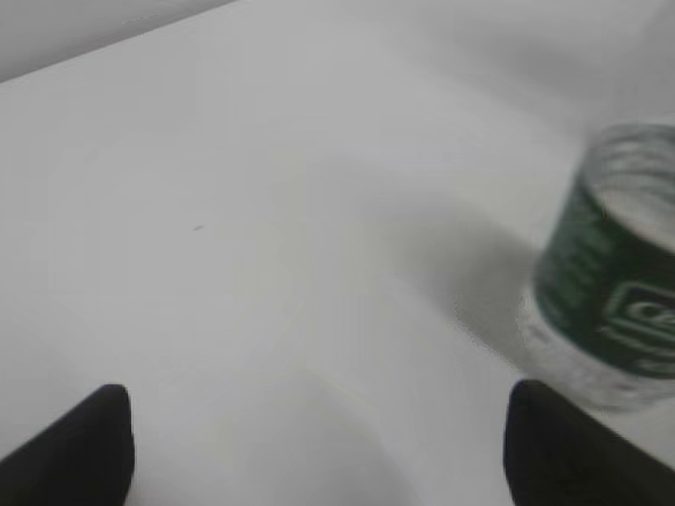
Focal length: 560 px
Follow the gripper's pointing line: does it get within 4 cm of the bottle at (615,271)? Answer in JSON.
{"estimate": false}

